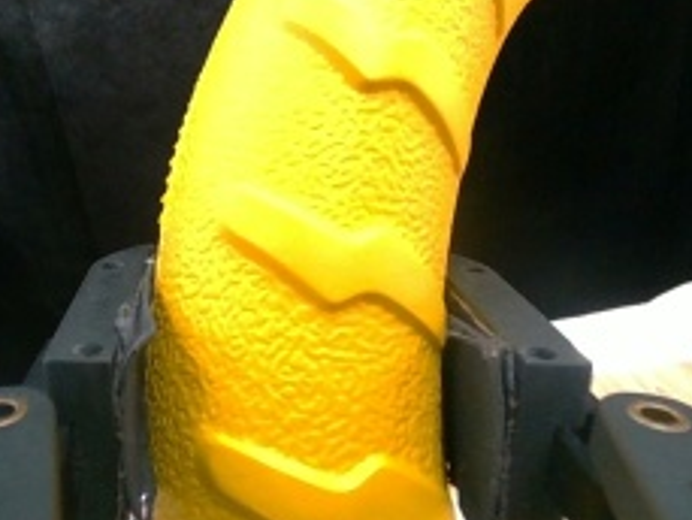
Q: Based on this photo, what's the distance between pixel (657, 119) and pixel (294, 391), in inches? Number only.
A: 55.7
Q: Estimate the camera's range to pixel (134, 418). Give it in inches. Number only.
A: 3.0
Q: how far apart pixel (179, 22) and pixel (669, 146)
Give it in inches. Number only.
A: 37.4
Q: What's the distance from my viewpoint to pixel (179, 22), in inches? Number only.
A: 42.2
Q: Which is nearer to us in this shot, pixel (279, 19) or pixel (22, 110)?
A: pixel (279, 19)
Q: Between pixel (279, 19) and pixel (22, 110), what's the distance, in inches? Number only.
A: 44.8
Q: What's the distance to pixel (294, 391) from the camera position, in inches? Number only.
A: 3.1
